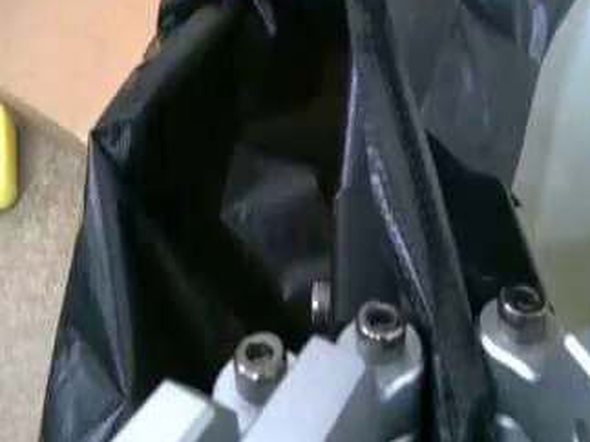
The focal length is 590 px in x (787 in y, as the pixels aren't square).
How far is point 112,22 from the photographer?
1.599 ft

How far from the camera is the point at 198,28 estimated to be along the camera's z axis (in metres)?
0.187

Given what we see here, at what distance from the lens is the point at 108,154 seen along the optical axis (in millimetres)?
176

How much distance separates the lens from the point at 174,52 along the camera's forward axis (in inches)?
7.34

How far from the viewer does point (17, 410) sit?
1.495ft

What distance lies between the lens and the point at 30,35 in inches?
19.36

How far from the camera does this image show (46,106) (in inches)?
18.53
